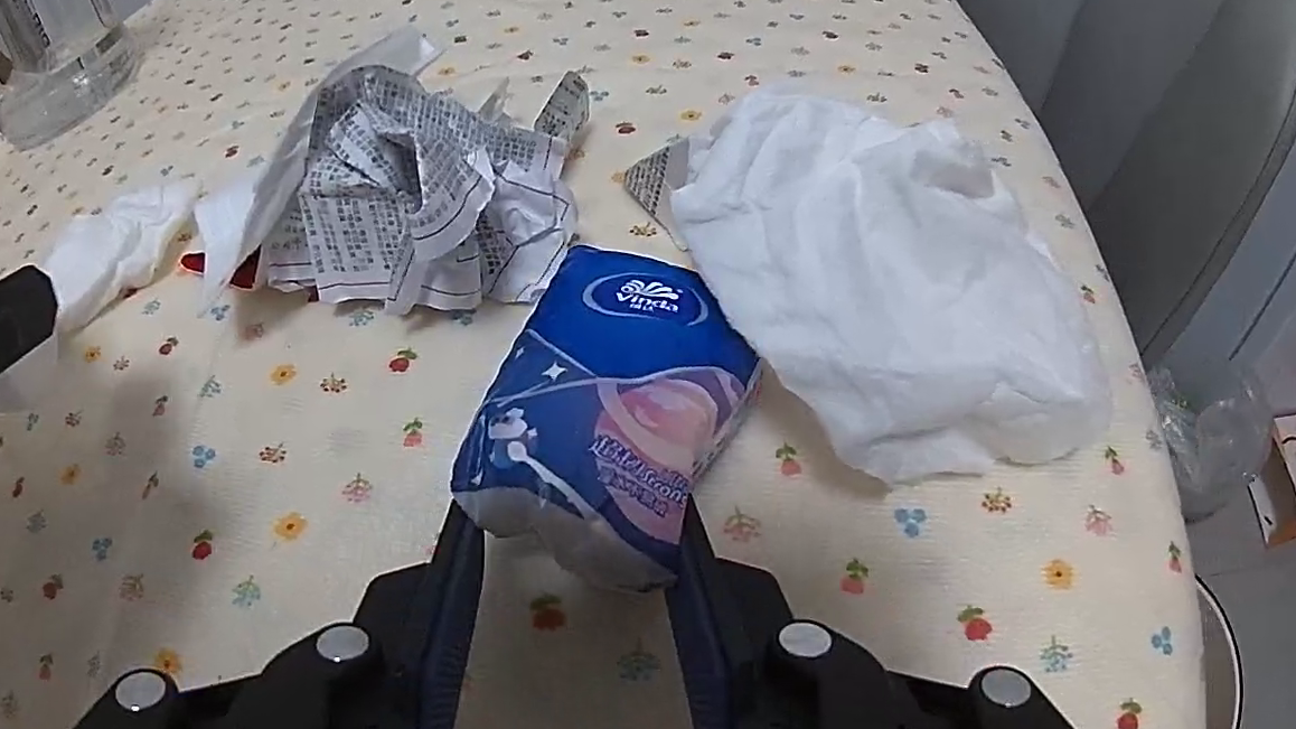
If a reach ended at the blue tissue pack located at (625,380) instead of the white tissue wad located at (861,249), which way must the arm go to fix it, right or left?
right
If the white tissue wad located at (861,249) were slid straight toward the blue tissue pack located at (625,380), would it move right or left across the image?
left
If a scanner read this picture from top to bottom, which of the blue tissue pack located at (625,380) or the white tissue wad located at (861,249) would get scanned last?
the blue tissue pack
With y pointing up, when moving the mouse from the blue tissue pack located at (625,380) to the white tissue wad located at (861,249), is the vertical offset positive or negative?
positive
